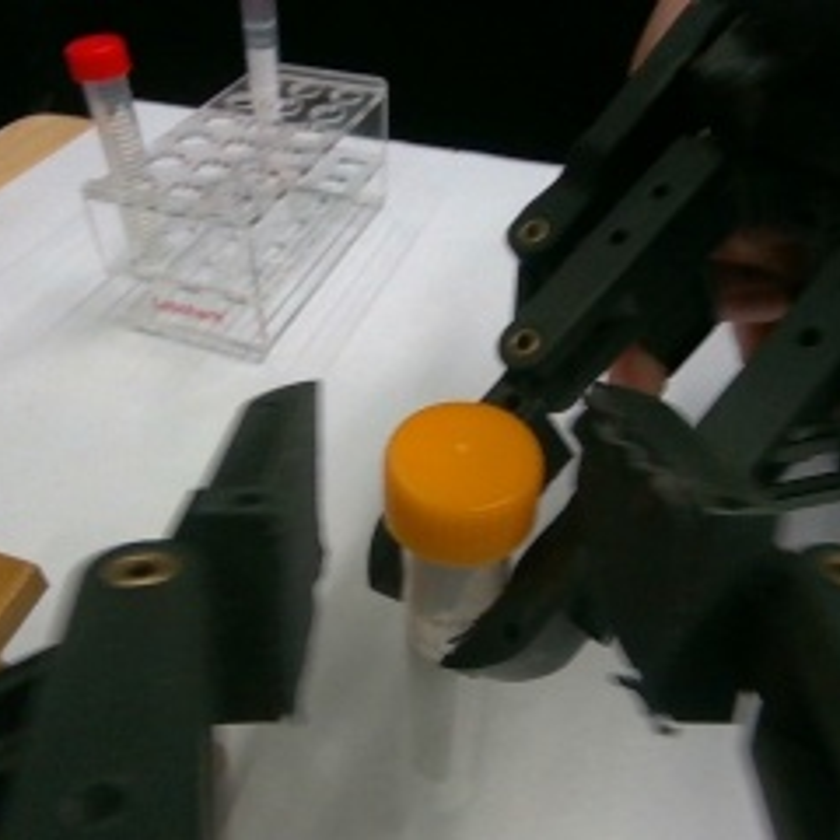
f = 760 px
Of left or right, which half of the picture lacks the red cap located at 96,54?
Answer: right
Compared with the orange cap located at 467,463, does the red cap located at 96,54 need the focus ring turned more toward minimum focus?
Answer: no
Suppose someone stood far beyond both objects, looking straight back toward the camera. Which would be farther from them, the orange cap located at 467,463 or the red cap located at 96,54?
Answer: the orange cap
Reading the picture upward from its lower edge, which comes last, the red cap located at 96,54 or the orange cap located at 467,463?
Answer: the red cap
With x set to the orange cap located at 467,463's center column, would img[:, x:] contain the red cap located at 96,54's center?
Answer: no
